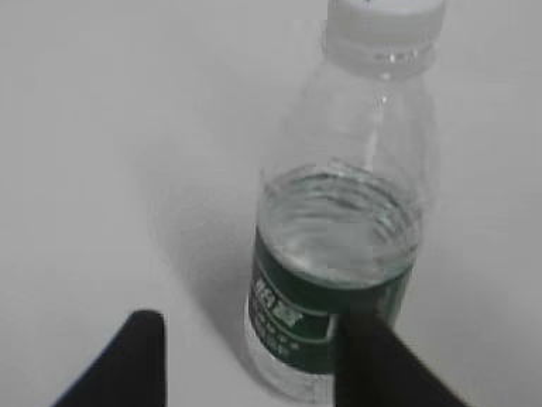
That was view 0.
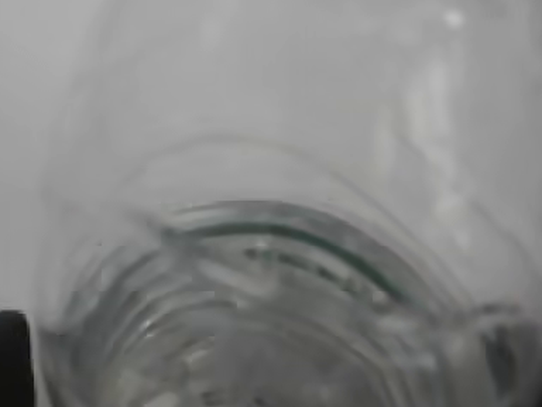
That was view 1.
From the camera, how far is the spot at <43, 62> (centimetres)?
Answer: 28
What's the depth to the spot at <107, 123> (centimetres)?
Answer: 27
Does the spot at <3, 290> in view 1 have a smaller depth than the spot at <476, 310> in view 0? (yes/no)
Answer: yes
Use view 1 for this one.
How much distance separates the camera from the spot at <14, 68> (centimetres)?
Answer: 28
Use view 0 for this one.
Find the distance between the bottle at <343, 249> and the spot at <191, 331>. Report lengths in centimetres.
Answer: 11
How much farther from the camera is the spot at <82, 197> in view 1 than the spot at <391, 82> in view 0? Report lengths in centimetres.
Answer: 3
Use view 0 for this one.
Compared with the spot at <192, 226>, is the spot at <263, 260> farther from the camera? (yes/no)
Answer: no
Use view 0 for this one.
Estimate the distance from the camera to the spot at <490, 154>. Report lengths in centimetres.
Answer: 42
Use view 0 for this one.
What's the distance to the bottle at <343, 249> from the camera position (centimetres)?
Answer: 23
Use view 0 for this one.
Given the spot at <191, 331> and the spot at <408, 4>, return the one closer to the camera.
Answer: spot at <408, 4>
